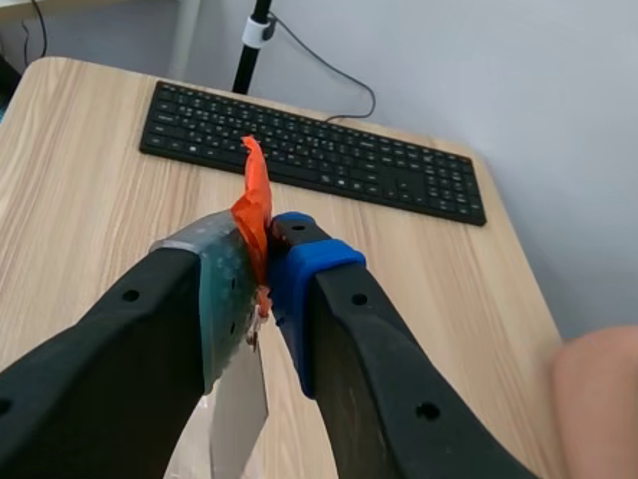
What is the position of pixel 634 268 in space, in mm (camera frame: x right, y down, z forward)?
(419, 38, 747)

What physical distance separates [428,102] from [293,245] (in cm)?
74.5

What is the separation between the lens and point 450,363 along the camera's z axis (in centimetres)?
53.4

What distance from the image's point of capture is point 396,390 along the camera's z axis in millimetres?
70

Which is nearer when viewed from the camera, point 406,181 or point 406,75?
point 406,181

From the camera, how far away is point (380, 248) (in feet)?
1.994

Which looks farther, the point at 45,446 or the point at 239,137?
the point at 239,137

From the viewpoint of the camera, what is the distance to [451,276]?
613mm

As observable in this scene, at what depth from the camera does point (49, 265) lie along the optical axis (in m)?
0.467

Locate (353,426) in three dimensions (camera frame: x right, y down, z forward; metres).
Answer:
(0.005, 0.026, 0.080)

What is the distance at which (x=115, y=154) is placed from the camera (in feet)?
1.878

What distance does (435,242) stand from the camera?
2.105ft

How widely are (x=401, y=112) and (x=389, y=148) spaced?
0.540 ft

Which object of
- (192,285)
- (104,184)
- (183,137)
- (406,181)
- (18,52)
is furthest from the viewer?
(18,52)

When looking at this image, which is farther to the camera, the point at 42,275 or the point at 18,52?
the point at 18,52

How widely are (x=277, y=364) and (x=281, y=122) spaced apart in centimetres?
31.3

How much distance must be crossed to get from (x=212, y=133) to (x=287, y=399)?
0.310 metres

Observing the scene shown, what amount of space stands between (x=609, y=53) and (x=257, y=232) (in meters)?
0.672

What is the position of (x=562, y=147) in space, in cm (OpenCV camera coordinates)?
(31.6, -12.0, 72.8)

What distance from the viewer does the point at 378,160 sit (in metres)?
0.686

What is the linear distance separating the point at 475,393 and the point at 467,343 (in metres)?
0.054

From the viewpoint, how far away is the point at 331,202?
63.1 centimetres

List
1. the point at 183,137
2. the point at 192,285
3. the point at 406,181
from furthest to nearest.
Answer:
the point at 406,181, the point at 183,137, the point at 192,285
